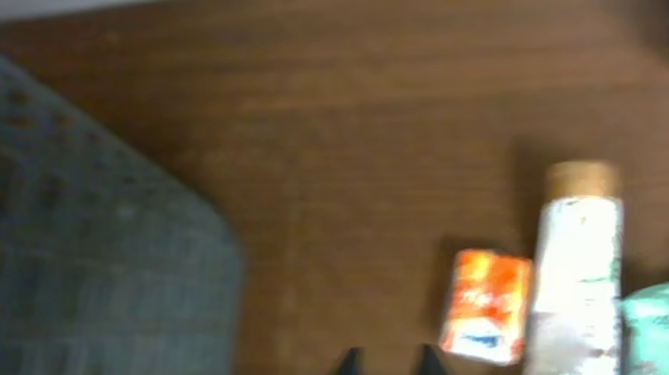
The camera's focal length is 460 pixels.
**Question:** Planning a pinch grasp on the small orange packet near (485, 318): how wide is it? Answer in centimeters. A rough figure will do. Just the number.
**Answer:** 6

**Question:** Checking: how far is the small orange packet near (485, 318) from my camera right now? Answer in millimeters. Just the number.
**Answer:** 331

